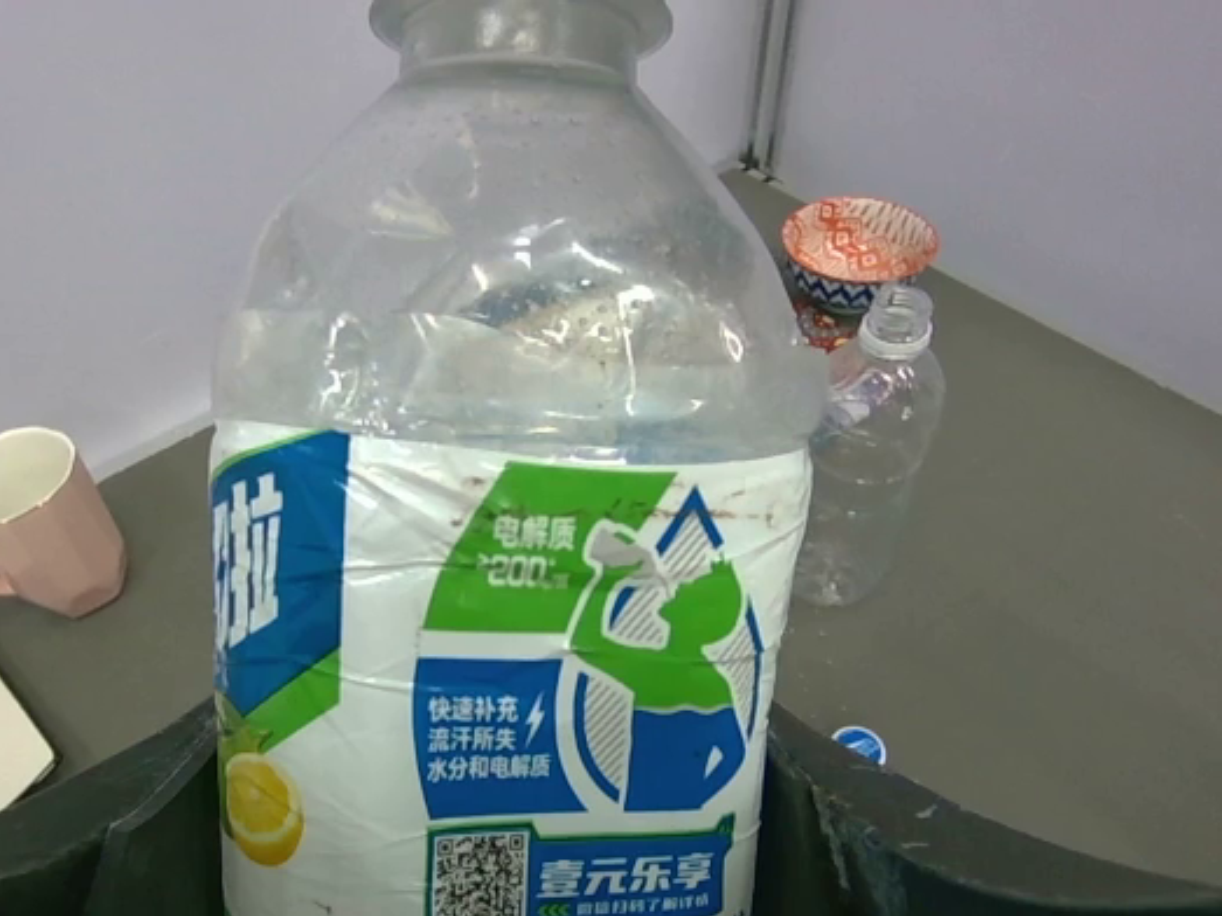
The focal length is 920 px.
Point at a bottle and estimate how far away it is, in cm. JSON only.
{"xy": [524, 396], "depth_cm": 8.6}
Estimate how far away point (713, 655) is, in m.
0.092
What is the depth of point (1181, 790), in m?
0.476
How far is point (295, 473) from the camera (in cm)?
8.5
